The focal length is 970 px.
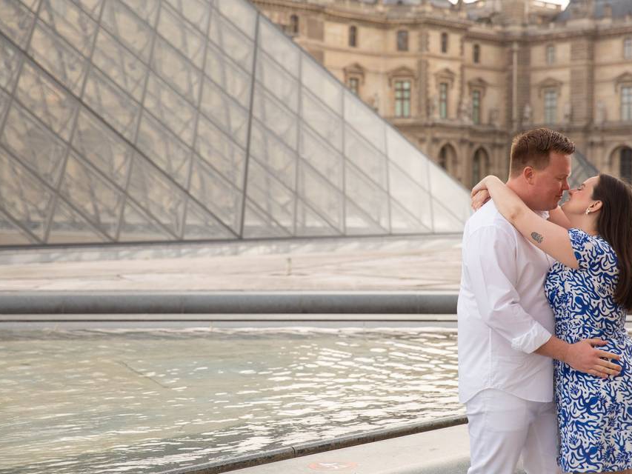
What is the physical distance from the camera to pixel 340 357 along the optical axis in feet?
20.2

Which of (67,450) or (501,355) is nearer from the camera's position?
(501,355)

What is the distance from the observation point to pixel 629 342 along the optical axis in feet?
8.74

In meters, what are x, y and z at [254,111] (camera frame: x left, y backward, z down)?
(1.03, -16.39, -2.11)

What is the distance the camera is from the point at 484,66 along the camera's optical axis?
196 ft

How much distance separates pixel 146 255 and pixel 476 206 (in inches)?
452

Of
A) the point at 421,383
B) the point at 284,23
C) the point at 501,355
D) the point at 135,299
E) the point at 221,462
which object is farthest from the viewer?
the point at 284,23

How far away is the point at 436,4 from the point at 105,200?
45612mm

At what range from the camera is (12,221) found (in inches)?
540

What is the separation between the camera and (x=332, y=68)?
53.0 meters

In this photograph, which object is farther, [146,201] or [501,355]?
[146,201]

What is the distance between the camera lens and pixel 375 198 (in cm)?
1679

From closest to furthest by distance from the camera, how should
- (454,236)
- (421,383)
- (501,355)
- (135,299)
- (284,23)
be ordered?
(501,355) → (421,383) → (135,299) → (454,236) → (284,23)

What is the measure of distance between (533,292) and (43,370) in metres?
3.76

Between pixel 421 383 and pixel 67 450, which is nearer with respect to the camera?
pixel 67 450

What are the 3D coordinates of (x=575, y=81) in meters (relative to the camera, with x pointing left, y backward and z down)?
(-15.60, -58.35, -9.38)

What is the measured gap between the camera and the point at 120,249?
14.3 meters

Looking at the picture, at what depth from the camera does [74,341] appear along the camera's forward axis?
678 centimetres

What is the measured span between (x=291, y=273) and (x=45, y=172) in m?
4.82

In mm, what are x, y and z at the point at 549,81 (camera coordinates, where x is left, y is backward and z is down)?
(-14278, -59367, -9497)

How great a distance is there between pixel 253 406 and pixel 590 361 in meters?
2.41

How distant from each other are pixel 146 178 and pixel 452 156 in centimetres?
4370

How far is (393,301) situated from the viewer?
27.7 ft
